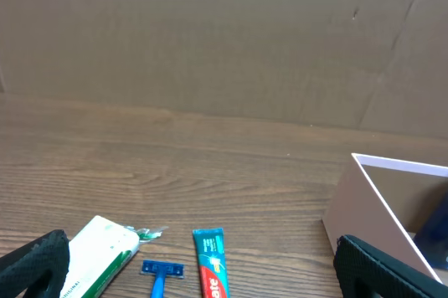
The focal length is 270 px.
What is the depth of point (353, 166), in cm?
29.4
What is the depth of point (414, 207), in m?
0.331
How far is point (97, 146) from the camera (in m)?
0.455
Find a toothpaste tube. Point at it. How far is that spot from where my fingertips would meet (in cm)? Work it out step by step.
Where the fingertips would meet: at (201, 244), depth ≈ 9.5 cm
Toothpaste tube: at (208, 238), depth ≈ 29.9 cm
Ahead = object depth − fingertip depth = 29.9 − 9.5 = 20.4 cm
Right of the fingertips ≈ 0.5 cm
Down from the fingertips ≈ 6.5 cm
Distance = √(ahead² + right² + down²) = √(20.4² + 0.5² + 6.5²) = 21.4 cm
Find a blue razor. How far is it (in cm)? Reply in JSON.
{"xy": [159, 269], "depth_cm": 26.0}
